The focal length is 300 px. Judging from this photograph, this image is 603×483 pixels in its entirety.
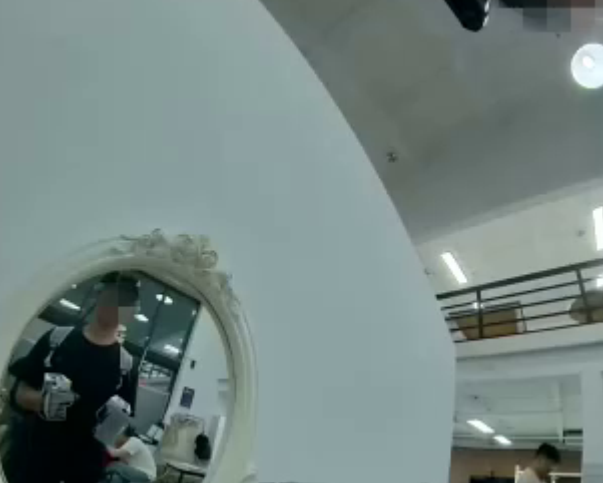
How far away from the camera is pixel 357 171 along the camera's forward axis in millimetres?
1473

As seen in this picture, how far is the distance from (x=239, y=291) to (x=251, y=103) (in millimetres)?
698

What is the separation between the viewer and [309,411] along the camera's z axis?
0.719m

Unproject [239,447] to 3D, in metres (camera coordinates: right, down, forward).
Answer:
(-0.127, 0.430, 0.525)

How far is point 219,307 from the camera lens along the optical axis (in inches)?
25.39

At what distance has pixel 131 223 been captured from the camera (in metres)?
0.584

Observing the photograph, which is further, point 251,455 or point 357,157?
point 357,157

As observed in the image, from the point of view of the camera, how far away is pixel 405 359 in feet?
3.988

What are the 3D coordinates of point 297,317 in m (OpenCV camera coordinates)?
(-0.009, 0.208, 0.819)

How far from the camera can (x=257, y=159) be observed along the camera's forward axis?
0.957m

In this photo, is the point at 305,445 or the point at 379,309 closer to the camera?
the point at 305,445

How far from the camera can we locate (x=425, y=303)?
1.581 meters

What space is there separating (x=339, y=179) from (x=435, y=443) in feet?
4.409

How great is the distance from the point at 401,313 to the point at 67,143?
1.322 m

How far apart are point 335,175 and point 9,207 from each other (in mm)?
1099

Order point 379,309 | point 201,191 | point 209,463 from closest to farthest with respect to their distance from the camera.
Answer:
point 209,463, point 201,191, point 379,309

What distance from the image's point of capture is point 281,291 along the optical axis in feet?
2.669

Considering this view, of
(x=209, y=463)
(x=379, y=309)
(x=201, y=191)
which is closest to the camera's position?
(x=209, y=463)

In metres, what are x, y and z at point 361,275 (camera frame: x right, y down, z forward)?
(0.231, 0.125, 1.159)

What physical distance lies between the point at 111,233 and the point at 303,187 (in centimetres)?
67.9

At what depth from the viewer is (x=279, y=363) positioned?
2.329ft

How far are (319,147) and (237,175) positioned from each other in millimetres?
527
